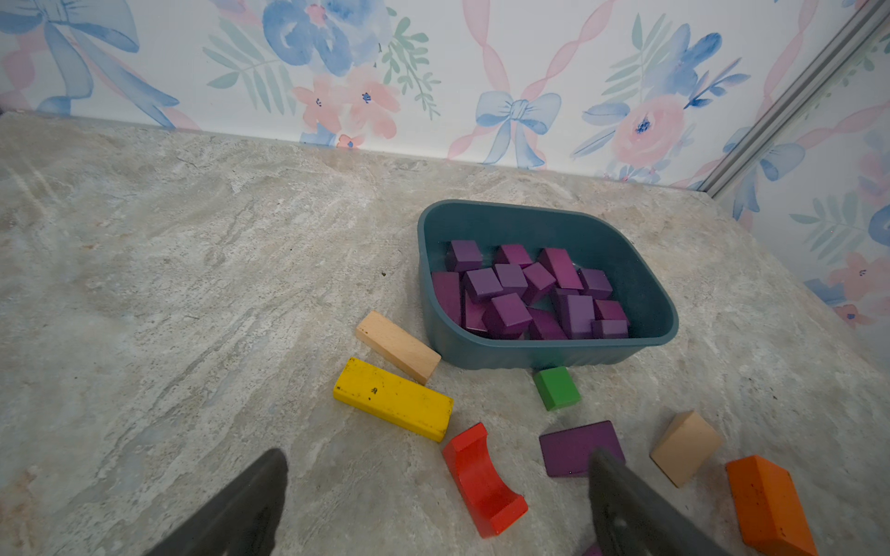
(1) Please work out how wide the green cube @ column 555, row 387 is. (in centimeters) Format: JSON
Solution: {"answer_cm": 3.2}
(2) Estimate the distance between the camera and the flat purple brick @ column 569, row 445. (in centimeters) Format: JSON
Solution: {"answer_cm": 23.9}
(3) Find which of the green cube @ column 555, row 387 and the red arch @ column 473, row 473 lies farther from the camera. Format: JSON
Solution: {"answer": "green cube"}
